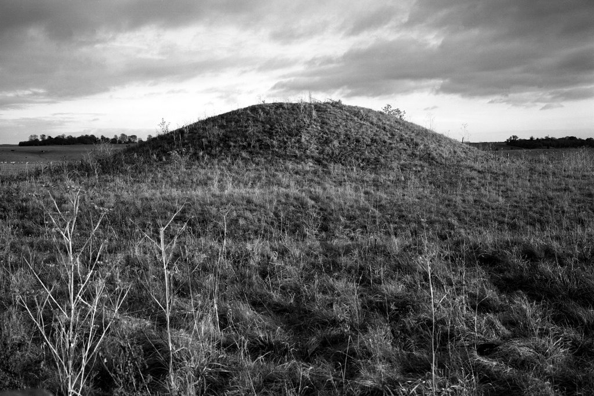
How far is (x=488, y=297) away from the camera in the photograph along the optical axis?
4707 mm

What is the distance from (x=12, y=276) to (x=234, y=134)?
1382cm

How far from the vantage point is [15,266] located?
20.1 feet

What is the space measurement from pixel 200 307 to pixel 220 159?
481 inches

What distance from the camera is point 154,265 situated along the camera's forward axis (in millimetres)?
5930

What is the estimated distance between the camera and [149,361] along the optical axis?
12.0ft

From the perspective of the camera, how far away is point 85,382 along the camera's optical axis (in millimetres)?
3271

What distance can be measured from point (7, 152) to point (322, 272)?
161ft

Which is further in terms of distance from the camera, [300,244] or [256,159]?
[256,159]

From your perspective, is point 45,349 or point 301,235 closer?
point 45,349

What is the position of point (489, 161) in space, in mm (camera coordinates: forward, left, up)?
(17844, -8810, 1669)

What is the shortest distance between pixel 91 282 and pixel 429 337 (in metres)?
4.16

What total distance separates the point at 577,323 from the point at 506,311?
0.68m

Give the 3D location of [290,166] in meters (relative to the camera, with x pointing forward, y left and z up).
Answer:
(15.49, 0.26, 1.27)

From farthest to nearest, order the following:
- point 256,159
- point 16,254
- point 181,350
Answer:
point 256,159 > point 16,254 > point 181,350

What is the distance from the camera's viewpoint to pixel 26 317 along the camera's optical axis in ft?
14.7

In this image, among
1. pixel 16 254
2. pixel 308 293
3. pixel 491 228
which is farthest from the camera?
pixel 491 228

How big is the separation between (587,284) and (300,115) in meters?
16.3

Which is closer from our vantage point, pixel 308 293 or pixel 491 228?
pixel 308 293

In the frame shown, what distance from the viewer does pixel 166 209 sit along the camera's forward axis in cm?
984

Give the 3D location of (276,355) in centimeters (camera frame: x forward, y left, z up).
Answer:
(379, 19, -152)

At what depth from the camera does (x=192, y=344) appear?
144 inches

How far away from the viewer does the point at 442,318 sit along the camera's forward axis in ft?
13.8
